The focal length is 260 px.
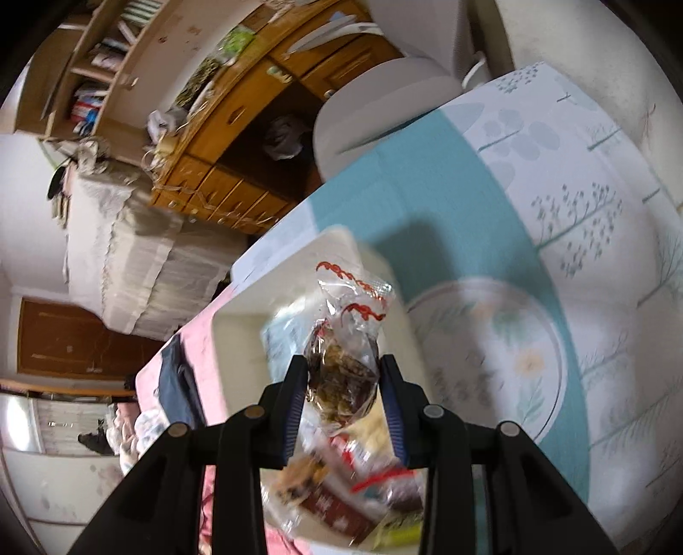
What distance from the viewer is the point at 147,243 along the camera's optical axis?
3.317ft

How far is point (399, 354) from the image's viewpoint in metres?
0.198

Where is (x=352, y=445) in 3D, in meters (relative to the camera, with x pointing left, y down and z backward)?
(-0.010, 0.162, -0.247)

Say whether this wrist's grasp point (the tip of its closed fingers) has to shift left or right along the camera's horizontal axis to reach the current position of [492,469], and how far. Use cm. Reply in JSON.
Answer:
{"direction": "right", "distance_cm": 4.6}

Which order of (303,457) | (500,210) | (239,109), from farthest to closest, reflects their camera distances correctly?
(239,109)
(303,457)
(500,210)

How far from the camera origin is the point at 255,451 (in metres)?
0.067

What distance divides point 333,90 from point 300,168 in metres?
0.644

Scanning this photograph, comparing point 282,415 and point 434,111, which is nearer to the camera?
point 282,415

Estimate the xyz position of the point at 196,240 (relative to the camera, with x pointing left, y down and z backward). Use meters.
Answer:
(0.772, -0.283, -1.206)

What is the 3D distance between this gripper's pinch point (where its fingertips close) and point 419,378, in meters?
0.121

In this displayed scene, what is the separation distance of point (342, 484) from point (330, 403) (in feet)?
0.612

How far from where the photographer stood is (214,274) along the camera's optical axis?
144.5cm

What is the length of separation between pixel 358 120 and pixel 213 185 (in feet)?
3.078

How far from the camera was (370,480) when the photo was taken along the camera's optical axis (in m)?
0.210

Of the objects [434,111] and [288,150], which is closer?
[434,111]

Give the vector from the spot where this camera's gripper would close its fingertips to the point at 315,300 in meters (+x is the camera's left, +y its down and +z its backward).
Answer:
(0.037, -0.029, -0.206)

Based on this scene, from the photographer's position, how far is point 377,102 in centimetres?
29.7

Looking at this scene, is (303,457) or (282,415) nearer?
(282,415)

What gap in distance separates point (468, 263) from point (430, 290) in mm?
48

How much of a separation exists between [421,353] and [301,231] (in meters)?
0.239

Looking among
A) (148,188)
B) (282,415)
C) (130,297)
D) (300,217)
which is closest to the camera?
(282,415)

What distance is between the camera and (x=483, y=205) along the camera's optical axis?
0.750ft

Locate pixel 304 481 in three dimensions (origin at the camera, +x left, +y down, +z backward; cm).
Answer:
(4.1, 20.2, -22.8)

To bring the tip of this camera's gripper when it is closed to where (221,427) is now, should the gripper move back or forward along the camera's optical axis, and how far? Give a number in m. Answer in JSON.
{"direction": "back", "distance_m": 0.056}

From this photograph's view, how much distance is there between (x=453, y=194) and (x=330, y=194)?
17.2cm

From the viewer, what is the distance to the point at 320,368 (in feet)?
0.396

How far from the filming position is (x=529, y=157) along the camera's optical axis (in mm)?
198
